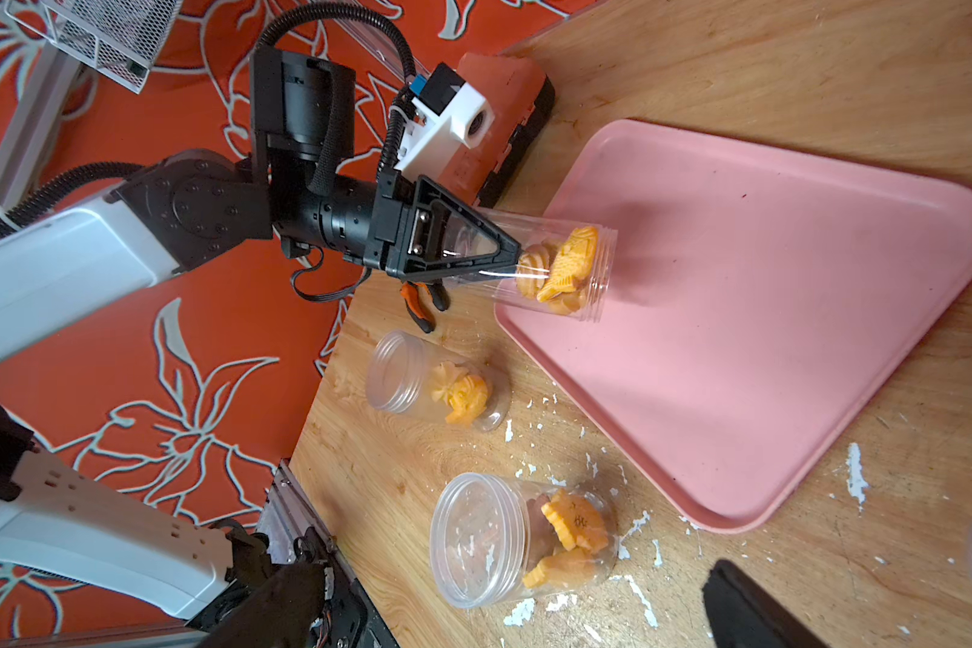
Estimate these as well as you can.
The jar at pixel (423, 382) sits, compared with the pink tray at pixel (794, 263), to the left in the photo.
Along the image's vertical axis, the jar is displaced from the pink tray at pixel (794, 263) in this direction: down.
